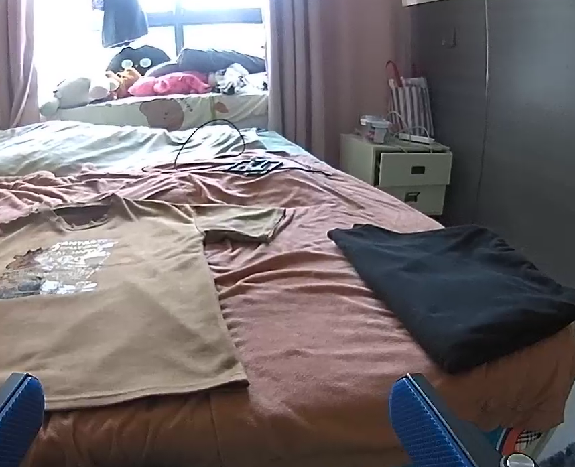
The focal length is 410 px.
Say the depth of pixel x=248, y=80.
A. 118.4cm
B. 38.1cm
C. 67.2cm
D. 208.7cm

D

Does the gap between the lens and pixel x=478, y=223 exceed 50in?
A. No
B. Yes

B

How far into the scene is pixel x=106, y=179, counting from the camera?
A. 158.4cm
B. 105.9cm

B

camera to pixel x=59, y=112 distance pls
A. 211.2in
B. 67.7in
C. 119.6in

B

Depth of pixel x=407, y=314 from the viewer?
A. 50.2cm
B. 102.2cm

A

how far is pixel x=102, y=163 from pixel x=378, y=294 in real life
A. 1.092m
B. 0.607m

A

